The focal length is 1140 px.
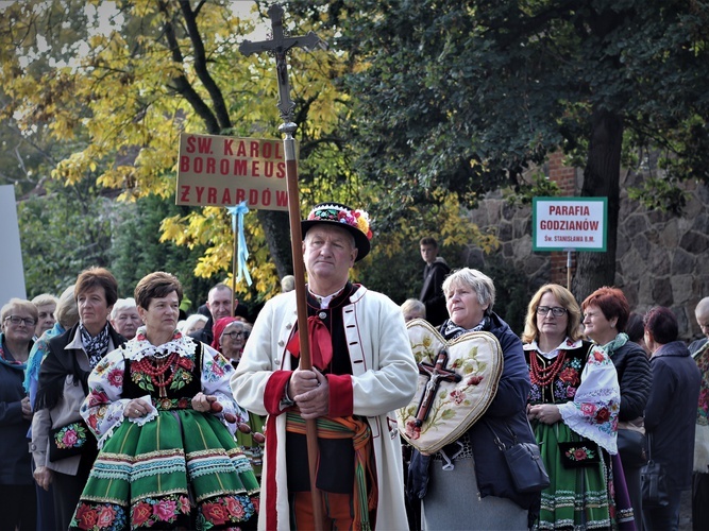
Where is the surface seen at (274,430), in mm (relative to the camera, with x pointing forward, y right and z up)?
(5152, -359, -744)

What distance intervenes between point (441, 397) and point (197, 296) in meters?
17.7

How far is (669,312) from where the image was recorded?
850 centimetres

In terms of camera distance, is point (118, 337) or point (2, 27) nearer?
point (118, 337)

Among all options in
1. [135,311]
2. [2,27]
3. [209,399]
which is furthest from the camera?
[2,27]

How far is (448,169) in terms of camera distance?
12.9m

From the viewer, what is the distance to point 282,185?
37.3 ft

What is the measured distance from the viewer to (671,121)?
13.0 metres

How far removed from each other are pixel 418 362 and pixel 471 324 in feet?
1.23

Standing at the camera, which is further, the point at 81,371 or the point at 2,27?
the point at 2,27

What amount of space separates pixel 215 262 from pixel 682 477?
9.92 m

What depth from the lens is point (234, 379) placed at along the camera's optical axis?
5251mm

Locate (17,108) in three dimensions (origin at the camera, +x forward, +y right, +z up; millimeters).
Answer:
(16700, -4909, 2284)

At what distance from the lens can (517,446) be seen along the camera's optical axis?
6.11m

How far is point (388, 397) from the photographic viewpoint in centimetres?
505

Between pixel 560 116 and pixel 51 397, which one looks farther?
pixel 560 116

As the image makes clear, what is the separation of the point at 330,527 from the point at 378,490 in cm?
30

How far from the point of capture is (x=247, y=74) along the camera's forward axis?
16.4 meters

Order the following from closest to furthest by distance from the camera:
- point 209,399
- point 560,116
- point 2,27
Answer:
point 209,399
point 560,116
point 2,27

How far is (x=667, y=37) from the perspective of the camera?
11636 millimetres

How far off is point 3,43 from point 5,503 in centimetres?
933

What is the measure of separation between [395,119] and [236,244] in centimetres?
307

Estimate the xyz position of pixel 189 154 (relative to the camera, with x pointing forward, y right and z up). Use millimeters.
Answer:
(10967, -1578, 1064)
